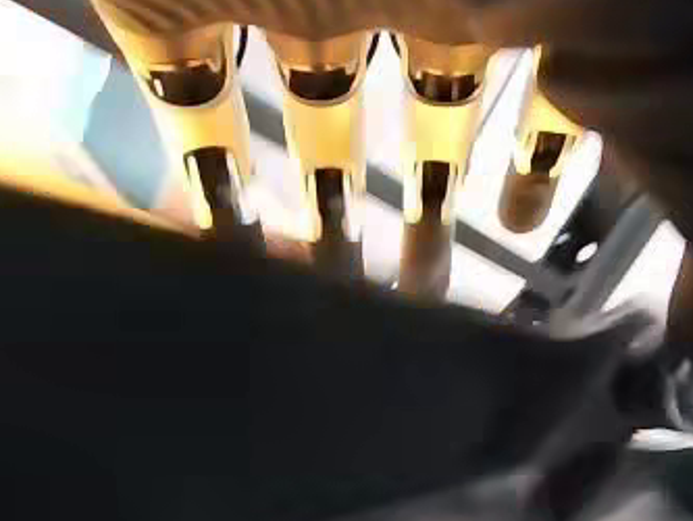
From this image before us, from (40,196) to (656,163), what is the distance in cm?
6.3

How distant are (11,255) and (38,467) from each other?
0.029 meters

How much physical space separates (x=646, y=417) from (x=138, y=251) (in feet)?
0.280

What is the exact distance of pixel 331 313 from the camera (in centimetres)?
9.5

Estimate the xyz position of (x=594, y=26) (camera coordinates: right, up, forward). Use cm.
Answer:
(2.4, 2.2, 6.1)

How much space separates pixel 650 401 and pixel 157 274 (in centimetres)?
8.3

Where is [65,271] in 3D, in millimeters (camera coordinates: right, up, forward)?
(-28, -1, 65)

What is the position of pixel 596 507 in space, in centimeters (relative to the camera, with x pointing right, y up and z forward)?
(7.0, -6.9, 16.5)

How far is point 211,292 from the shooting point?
81mm

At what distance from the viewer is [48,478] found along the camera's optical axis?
76 millimetres

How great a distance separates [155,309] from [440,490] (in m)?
0.084

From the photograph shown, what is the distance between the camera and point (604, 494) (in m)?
0.163

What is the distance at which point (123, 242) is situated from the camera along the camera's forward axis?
0.217ft

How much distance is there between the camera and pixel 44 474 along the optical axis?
76 mm

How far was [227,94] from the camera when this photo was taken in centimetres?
8.8

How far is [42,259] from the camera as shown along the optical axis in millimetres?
63

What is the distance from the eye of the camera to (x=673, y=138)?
0.068 m
